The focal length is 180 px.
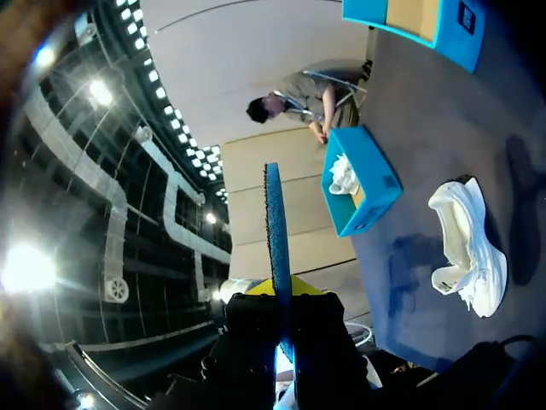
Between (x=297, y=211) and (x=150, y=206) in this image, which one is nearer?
(x=297, y=211)

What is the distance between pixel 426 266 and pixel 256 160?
2.62m

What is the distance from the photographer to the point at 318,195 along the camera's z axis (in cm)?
262.0

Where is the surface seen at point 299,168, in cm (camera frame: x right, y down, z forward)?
(21.1, -62.7, 269.0)

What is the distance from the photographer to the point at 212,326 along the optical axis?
513.1 centimetres

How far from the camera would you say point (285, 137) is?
269.1 centimetres

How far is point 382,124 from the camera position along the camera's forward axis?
47.5 cm

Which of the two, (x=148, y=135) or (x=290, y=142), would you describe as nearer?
(x=290, y=142)

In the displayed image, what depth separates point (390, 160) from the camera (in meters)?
0.49

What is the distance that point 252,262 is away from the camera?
2154 millimetres

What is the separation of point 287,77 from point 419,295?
1485mm

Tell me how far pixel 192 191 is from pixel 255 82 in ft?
17.04

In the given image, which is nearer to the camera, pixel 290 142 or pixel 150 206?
pixel 290 142

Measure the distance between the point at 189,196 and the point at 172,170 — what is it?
3.578 feet

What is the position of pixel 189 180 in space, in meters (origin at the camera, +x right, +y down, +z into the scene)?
(-3.328, -1.021, 5.607)

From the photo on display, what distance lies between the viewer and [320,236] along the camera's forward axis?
7.804ft

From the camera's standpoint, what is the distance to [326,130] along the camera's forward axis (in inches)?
49.70

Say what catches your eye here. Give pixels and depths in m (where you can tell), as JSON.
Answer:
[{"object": "dark insole", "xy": [274, 222]}, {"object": "dark counter", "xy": [443, 128]}, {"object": "blue shoebox", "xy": [362, 184], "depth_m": 0.476}, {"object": "white shoe", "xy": [470, 247]}]
